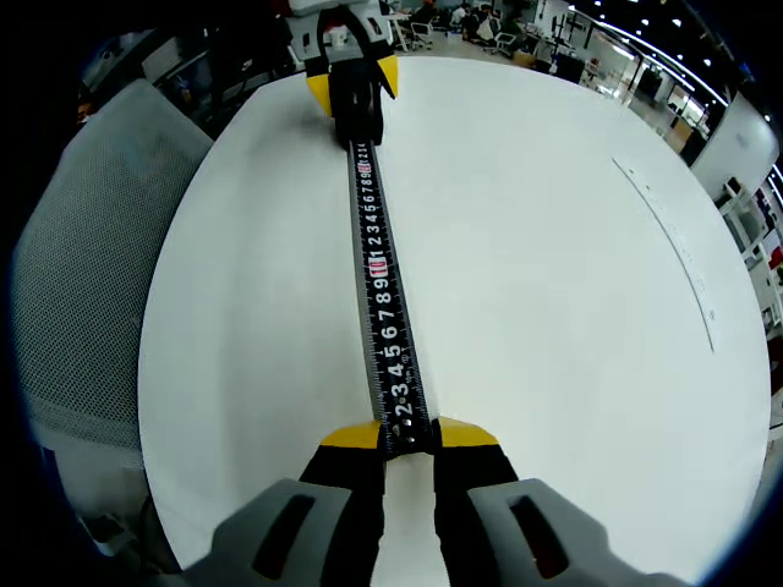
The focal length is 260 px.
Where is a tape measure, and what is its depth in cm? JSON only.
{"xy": [387, 336], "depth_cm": 13.4}
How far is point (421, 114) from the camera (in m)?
0.254
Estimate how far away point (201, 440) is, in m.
0.117
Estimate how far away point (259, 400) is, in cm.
13.1
